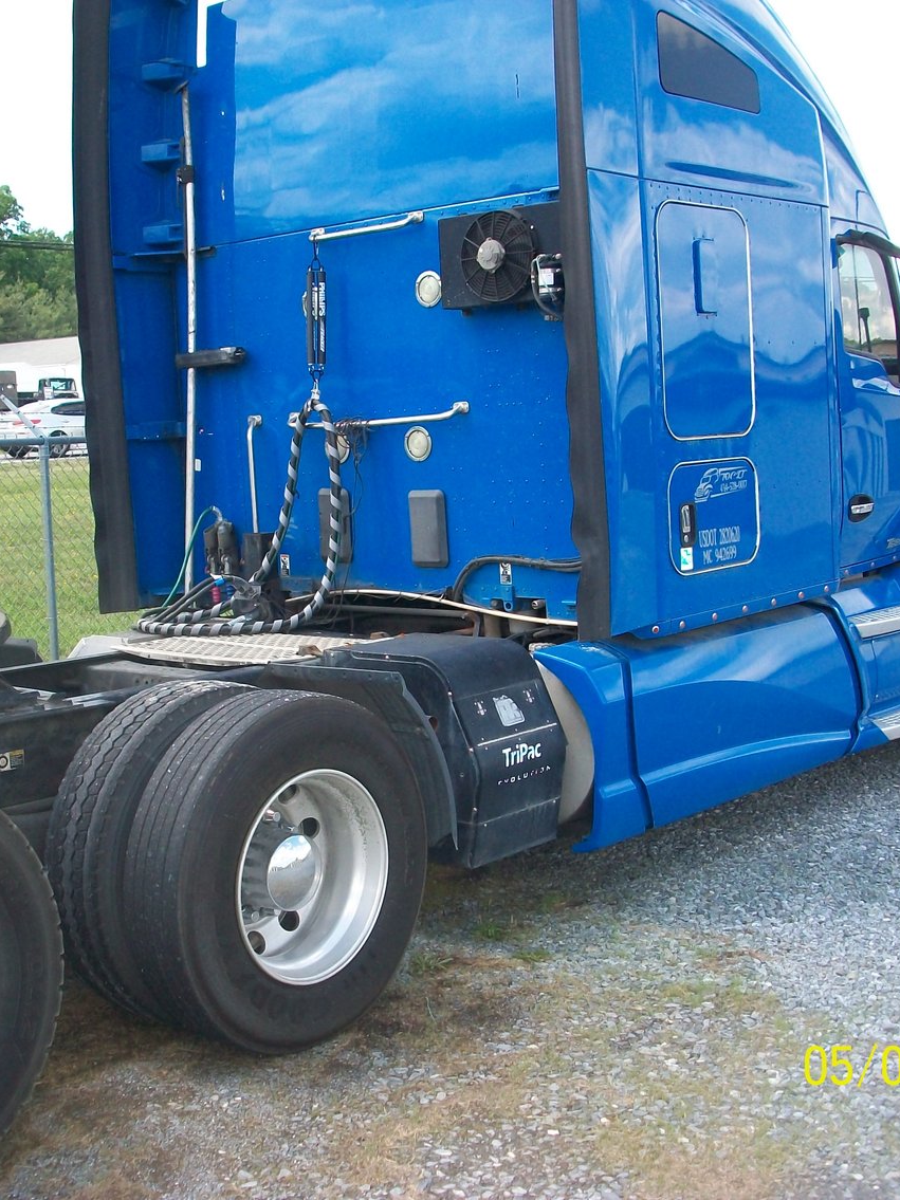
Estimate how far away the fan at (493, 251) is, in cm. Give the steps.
Opposite edges: (498, 210), (498, 303)
Physical size ≈ 33.1 cm
Apparent size = 303 - 210 = 93 px
Focal length ≈ 1570 px
Distance = focal length * physical size / apparent size = 1570 * 33.1 / 93 = 558.8 cm
